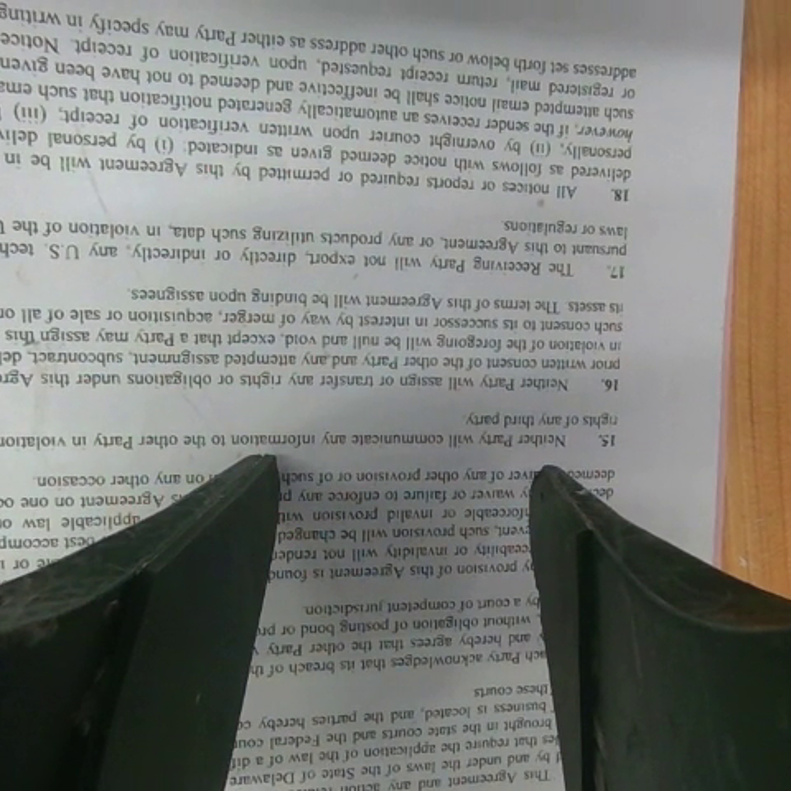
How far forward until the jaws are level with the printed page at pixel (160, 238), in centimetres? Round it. about 3 centimetres
